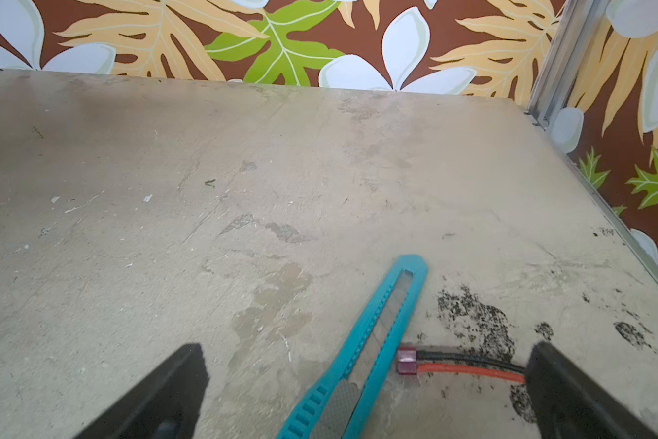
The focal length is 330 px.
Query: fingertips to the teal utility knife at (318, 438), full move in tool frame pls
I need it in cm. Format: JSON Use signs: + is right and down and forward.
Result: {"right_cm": -2.2, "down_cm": 8.4, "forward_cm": 2.4}
